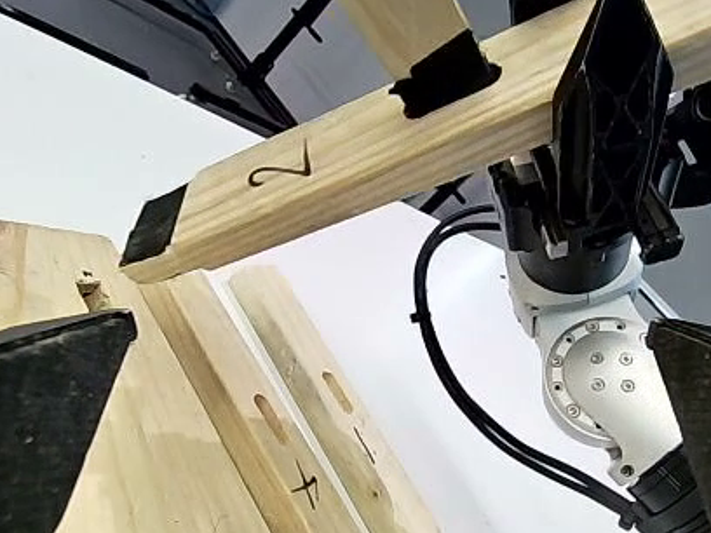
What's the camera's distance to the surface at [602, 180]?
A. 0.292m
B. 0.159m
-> B
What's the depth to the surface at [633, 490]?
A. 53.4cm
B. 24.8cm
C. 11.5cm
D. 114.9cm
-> B
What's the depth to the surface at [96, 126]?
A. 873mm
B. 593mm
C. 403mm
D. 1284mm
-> C
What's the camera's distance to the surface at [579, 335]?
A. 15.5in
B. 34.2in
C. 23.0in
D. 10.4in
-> D
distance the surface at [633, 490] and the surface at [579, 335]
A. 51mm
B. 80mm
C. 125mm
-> B
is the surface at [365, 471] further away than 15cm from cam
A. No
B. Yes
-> B
